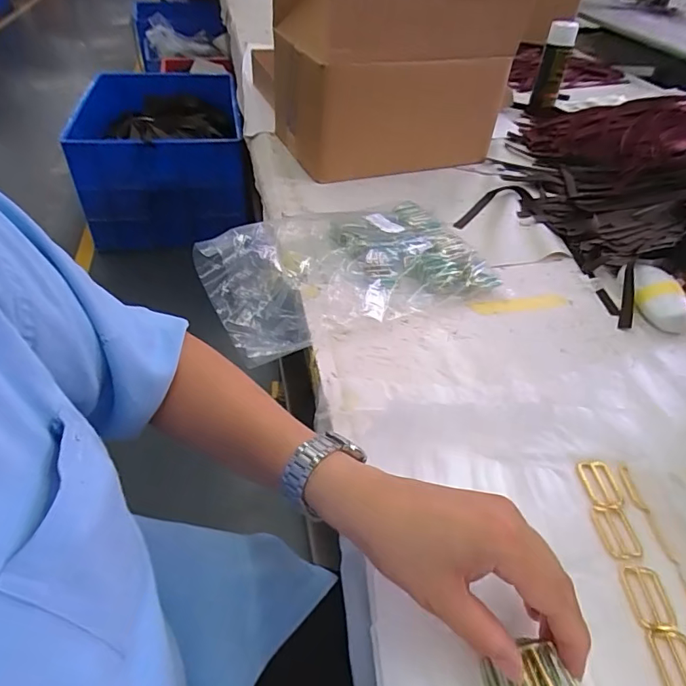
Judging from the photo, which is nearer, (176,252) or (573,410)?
(573,410)

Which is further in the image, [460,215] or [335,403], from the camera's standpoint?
[460,215]

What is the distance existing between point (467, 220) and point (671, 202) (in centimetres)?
31.8

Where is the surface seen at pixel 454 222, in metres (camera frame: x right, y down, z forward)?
(0.189, -0.204, 0.809)

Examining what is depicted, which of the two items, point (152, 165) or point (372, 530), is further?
point (152, 165)

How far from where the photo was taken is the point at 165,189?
193.2cm

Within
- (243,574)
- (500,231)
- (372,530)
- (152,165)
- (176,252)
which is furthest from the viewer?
(176,252)

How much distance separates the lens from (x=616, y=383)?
509 millimetres

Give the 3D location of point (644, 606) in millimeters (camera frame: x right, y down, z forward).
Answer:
(231, 201, 375)

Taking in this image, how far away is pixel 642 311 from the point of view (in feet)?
2.054

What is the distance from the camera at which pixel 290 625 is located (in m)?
0.459

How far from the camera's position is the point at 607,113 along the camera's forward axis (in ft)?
3.366

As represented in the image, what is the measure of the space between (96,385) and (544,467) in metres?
0.389

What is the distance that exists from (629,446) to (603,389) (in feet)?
0.206

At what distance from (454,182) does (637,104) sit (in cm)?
46.9

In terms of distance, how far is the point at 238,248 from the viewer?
23.48 inches

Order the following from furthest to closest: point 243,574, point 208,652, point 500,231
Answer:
point 500,231 > point 243,574 > point 208,652

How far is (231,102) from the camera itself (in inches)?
85.68

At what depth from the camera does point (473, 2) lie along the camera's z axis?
76.5 cm

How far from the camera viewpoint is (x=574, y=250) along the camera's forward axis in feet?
2.415

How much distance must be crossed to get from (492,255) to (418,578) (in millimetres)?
548

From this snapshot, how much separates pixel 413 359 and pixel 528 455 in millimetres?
162

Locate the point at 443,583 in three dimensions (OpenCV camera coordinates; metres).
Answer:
(0.060, 0.144, 0.295)
